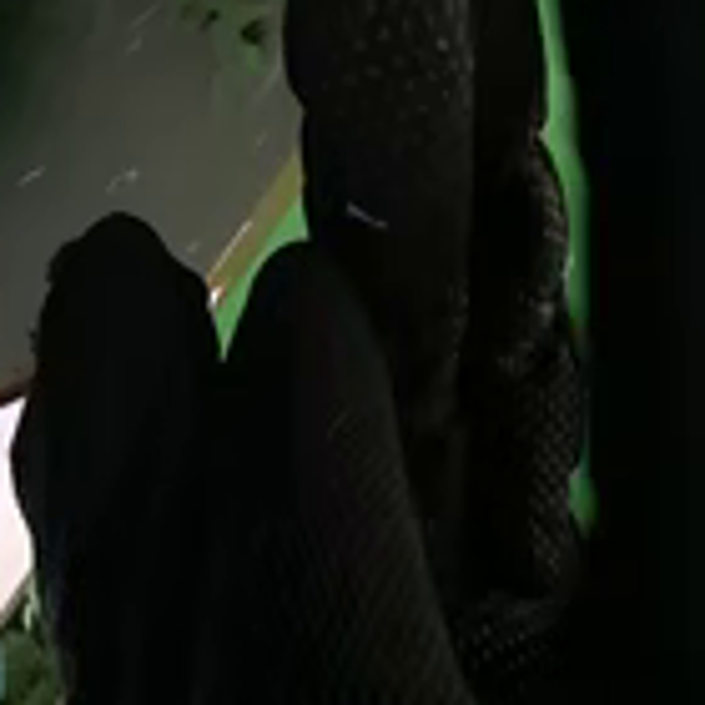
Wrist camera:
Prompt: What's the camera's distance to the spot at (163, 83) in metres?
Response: 0.125 meters

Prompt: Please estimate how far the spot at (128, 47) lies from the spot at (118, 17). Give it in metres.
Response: 0.008 meters

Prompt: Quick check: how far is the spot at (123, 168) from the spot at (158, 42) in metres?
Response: 0.029 meters

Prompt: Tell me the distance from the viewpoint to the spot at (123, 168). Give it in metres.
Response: 0.135 meters

